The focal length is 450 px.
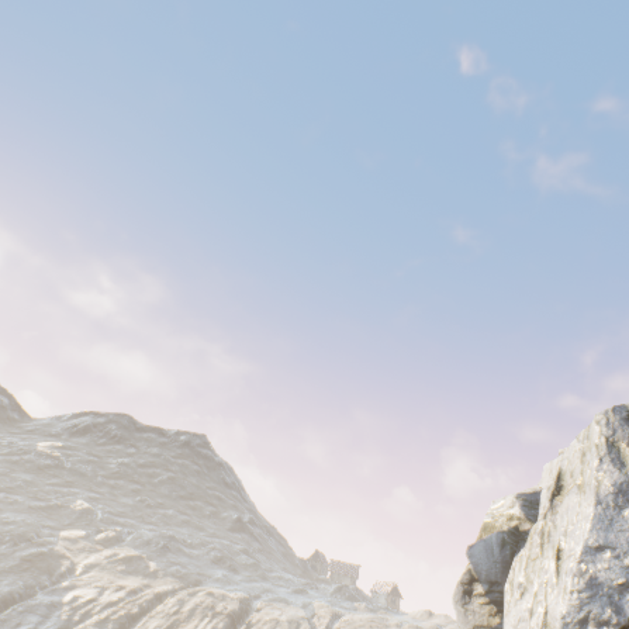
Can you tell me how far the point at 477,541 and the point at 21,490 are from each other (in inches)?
3020

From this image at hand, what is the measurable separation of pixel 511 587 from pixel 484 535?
14.1 feet

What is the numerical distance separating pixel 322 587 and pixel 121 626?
1739 inches

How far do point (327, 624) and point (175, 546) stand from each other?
28.7 m

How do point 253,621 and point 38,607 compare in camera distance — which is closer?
point 38,607

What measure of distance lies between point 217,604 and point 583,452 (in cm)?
4766

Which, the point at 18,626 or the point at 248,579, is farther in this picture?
the point at 248,579

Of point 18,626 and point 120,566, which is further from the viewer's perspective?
point 120,566

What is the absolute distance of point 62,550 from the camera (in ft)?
188

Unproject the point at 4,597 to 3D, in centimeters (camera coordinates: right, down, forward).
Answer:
(-2968, 2707, 4425)

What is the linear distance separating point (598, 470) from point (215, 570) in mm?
66132

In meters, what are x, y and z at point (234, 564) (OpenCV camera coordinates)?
(-13.03, 40.73, 74.63)

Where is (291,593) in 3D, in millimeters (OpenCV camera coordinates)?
(-3407, 42694, 70317)

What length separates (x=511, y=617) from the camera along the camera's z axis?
62.7ft

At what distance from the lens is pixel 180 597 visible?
51.8 m

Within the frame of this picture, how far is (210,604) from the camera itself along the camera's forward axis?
51.3m

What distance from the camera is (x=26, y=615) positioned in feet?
139

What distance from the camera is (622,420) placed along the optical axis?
1859cm

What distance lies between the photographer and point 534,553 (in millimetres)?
19623

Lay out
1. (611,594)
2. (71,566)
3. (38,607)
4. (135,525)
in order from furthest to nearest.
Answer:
(135,525) → (71,566) → (38,607) → (611,594)

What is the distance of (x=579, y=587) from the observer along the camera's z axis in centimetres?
1537

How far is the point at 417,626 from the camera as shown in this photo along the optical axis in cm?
5582

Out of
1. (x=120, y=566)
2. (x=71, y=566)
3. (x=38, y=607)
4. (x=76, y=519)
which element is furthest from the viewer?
(x=76, y=519)
